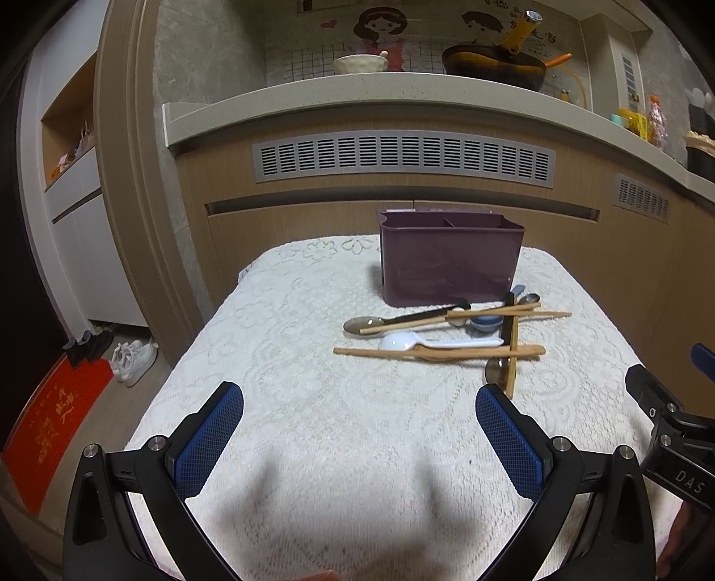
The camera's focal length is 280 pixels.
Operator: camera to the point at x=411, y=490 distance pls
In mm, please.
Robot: Relative to the camera, the point at x=411, y=490 sits at a depth of 160 mm.
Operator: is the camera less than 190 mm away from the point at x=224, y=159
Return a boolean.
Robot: False
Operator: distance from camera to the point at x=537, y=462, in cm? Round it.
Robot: The distance between the lens and the point at x=537, y=462 is 6 cm.
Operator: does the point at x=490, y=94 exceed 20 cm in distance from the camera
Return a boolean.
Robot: True
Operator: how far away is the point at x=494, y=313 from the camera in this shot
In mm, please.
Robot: Looking through the camera, the point at x=494, y=313 is about 294 mm away.
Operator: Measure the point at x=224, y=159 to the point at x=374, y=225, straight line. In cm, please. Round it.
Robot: The direct distance between the point at x=224, y=159 and the point at x=374, y=225 works out to 34 cm.
